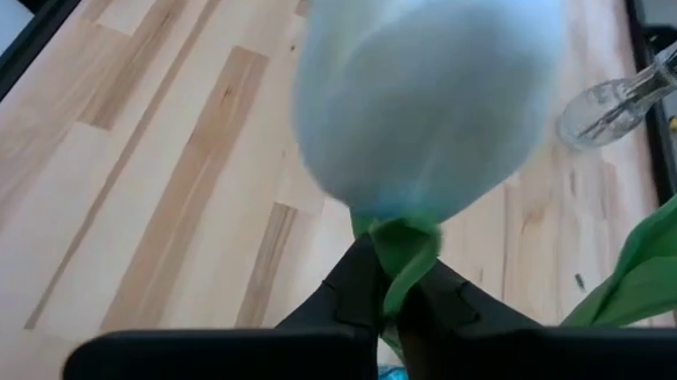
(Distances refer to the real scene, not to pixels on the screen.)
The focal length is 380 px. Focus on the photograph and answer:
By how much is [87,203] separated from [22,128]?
82mm

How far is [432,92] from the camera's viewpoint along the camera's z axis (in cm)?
6.6

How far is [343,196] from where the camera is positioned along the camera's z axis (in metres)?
0.084

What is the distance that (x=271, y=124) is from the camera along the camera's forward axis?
1.219 feet

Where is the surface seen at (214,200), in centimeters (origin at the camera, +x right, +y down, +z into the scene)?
(-10.7, 0.9, 32.9)

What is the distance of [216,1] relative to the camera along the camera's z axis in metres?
0.408

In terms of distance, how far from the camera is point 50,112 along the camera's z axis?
0.315 meters

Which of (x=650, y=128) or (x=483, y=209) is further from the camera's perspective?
(x=650, y=128)

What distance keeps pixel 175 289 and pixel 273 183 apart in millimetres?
121

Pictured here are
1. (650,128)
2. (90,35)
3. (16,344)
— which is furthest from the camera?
(650,128)

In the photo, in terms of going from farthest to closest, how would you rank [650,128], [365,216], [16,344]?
[650,128] > [16,344] > [365,216]

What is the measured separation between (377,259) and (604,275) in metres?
0.463

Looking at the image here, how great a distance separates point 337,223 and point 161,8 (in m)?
0.283

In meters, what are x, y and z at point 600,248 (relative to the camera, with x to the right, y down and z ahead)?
(0.316, 0.070, 0.441)

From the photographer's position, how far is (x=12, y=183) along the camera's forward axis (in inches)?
11.36

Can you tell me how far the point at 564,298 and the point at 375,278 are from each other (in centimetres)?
41.3

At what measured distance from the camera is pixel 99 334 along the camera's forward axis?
10.65 inches

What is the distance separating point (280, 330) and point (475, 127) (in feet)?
0.170

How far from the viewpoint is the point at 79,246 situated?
287 mm

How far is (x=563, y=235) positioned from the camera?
0.431 metres

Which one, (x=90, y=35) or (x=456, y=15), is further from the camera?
(x=90, y=35)

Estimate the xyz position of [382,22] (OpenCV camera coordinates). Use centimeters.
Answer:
(0.8, -2.9, 6.5)

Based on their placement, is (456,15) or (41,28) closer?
(456,15)
